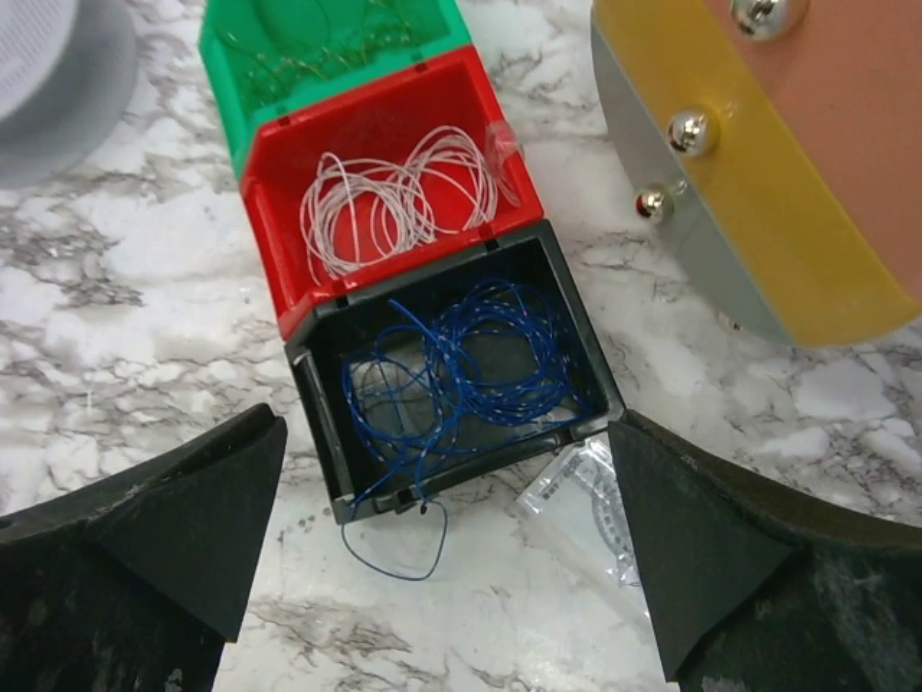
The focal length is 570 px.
How far apart sideways are the gripper tips and the grey perforated spool at 68,51, and in what direction?
left: 10.7 in
how far do I still have to push forward to be even with the grey perforated spool at 68,51
13.2 in
